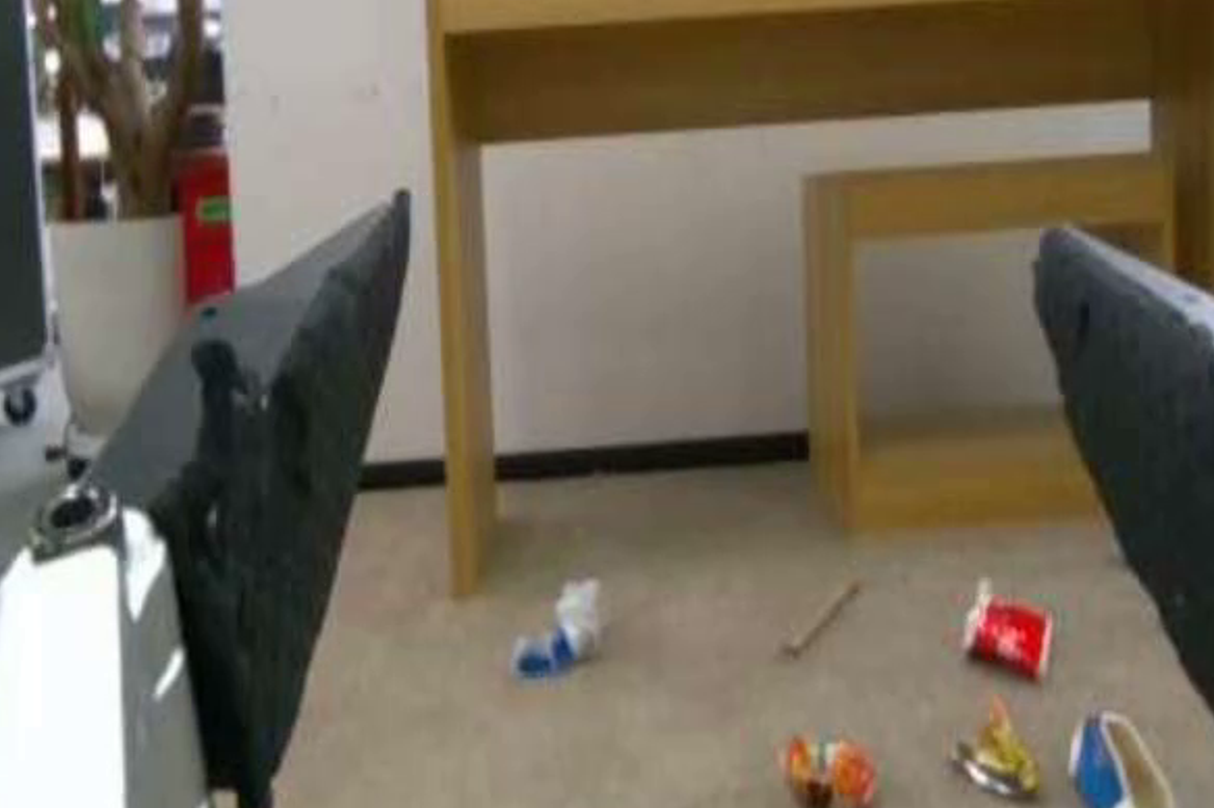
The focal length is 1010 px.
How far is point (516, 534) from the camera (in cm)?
183.9
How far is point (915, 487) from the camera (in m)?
1.718
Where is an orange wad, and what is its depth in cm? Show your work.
Pixel: (832, 773)
Endpoints: (786, 777), (876, 777)
Size in the image = 876 - 786 = 90 px
Real size: about 8.9 cm
Depth = focal length * real size / size in the image = 1010 * 8.9 / 90 = 99.9 cm
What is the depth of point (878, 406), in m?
2.188
